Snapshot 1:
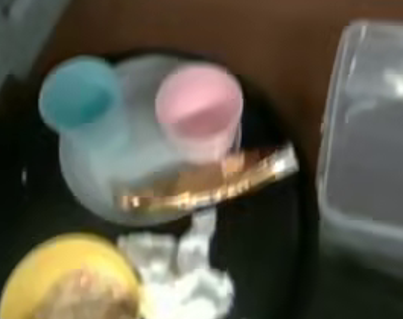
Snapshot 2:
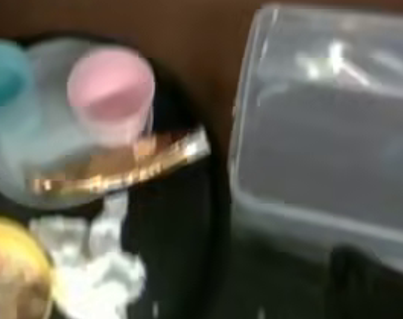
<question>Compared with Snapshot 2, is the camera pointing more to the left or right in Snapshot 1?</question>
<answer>Left</answer>
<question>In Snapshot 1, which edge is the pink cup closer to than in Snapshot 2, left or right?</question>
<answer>Right</answer>
